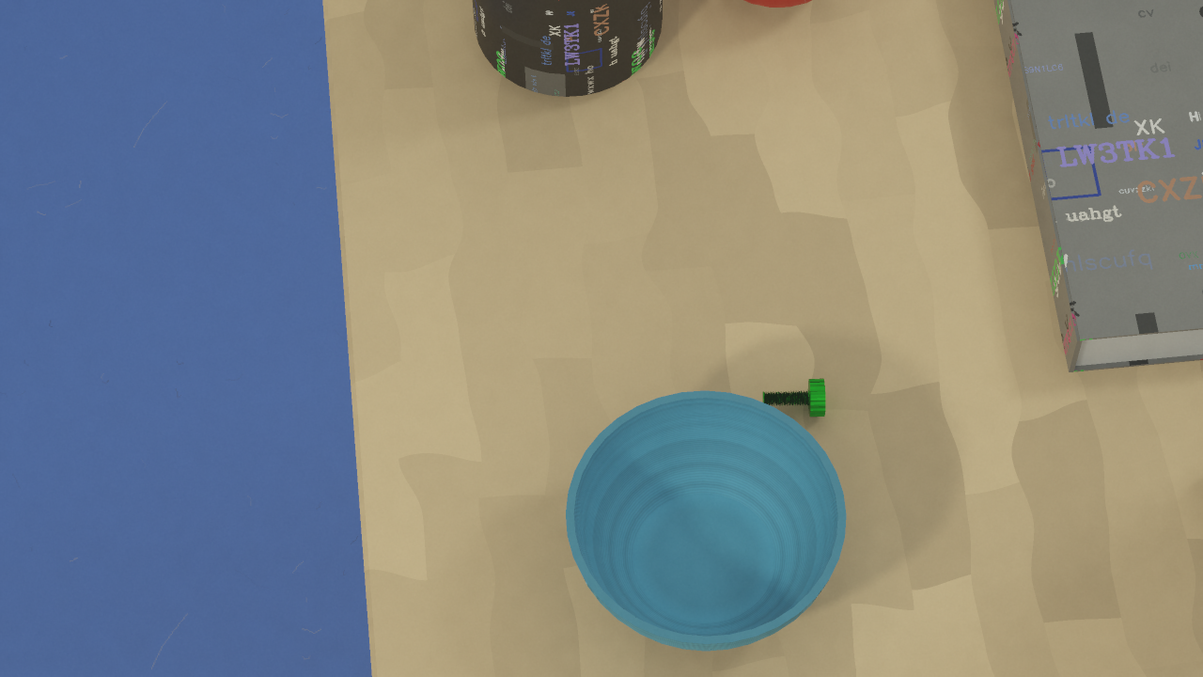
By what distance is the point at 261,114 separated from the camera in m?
1.960

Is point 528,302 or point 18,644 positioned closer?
point 528,302

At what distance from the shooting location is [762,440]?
1.084 metres

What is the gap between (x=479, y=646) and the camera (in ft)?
3.520

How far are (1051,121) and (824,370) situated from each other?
0.135 m

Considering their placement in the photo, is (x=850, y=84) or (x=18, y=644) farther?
(x=18, y=644)

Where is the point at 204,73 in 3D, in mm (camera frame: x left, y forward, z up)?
(267, 1977, 178)

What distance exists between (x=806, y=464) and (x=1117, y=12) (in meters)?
0.242

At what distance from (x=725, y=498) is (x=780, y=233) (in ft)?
0.395

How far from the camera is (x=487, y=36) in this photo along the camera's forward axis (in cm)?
117.5

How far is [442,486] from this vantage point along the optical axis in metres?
1.105

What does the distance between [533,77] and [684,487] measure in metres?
0.187

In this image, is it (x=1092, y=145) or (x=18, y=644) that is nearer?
(x=1092, y=145)

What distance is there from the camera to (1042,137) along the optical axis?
3.763 feet

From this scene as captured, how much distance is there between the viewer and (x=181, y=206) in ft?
6.319

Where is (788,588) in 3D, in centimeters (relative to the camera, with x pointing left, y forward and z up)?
(-6.8, 107.0, -9.1)

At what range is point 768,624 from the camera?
103.1cm
